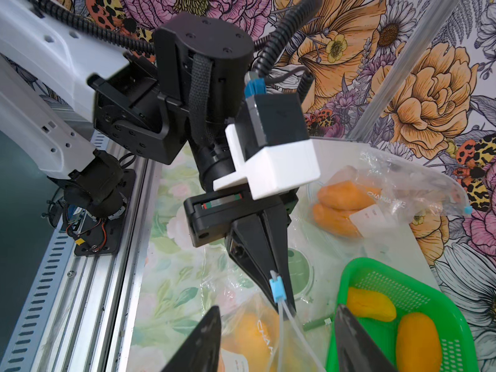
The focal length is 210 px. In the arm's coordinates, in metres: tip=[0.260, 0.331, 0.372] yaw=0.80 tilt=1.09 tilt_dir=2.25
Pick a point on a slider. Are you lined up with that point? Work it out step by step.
Slider: at (278, 288)
Where the gripper would land if lowered straight down: (233, 341)
Error right in the image: about 0.012 m
Error up in the image: about 0.022 m
Image right, in the arm's axes = (cos(yaw), sin(yaw)) = (cos(0.80), sin(0.80)) = (0.697, 0.717)
Image up, in the arm's axes = (-sin(yaw), cos(yaw)) = (-0.717, 0.697)
Move = error right * image right + error up * image up = 0.012 * (0.697, 0.717) + 0.022 * (-0.717, 0.697) = (-0.007, 0.024) m
New position = tip + move = (0.260, 0.331) + (-0.007, 0.024) = (0.253, 0.355) m
Length of the move = sqrt((-0.007)^2 + 0.024^2) = 0.025 m
Lined up (within 0.02 m)? 0.025 >= 0.02, so no
